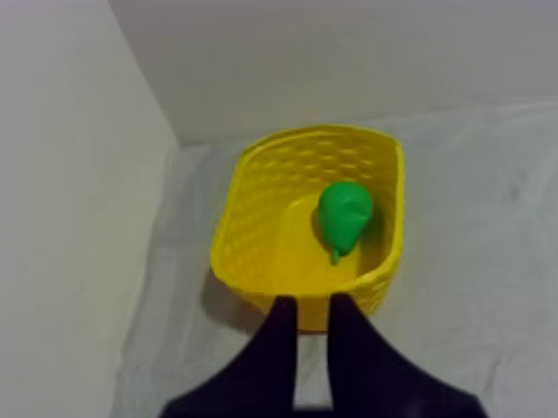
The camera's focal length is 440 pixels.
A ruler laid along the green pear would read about 0.09 meters.
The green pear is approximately 0.07 meters in width.
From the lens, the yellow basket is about 0.55 meters away.
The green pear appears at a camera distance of 0.53 meters.
